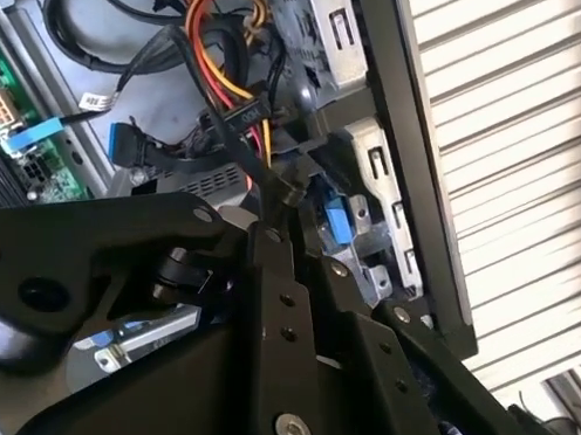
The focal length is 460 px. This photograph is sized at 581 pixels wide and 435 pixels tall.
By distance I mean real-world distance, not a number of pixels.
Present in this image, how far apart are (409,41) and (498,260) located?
1.082ft

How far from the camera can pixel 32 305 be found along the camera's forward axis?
0.07 m

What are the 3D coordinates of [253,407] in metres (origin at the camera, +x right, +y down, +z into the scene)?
(-0.005, 0.027, 0.065)

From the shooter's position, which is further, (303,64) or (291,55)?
(291,55)

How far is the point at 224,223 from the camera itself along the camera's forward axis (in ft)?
0.39

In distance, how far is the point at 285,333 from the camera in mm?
85

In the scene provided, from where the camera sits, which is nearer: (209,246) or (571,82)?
(209,246)

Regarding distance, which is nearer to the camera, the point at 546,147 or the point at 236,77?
the point at 236,77

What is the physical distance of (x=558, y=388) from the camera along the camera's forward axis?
2.071 feet

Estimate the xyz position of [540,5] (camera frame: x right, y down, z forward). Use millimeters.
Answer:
(178, -152, 343)

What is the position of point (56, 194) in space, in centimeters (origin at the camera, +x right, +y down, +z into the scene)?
(-15.4, -1.5, 29.5)

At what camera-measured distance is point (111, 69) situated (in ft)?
0.89

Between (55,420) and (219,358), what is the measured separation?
3.0cm

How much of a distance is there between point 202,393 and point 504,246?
0.41 meters

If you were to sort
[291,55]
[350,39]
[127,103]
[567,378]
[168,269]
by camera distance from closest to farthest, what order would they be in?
[168,269] → [350,39] → [291,55] → [127,103] → [567,378]

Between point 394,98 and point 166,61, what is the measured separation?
15.2 centimetres

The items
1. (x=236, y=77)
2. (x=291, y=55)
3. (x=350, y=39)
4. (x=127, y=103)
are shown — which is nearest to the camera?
(x=350, y=39)

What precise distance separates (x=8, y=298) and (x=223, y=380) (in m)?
0.04

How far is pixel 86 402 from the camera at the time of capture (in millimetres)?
60

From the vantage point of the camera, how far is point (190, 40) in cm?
16.4

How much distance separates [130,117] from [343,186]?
0.582ft

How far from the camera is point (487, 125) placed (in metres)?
0.37

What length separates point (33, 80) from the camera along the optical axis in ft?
0.91
